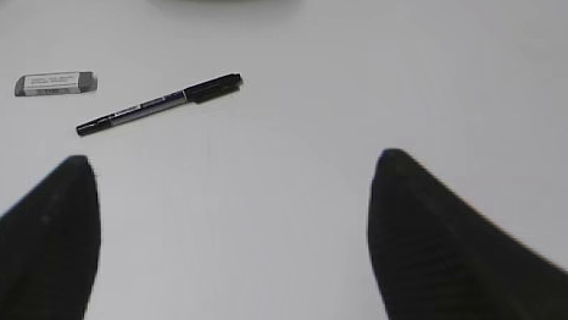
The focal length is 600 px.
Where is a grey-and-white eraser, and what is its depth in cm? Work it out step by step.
Location: (71, 82)
Endpoints: (14, 85), (96, 81)
Span in pixels = √((96 − 14)² + (85 − 81)²) = 82 px
Actual span ≈ 6.5 cm
Distance = focal length × actual span ÷ span in pixels = 600 × 6.5 ÷ 82 = 47.6 cm
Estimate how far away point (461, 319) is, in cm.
7.9
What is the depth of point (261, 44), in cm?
52.3
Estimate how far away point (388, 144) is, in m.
0.471
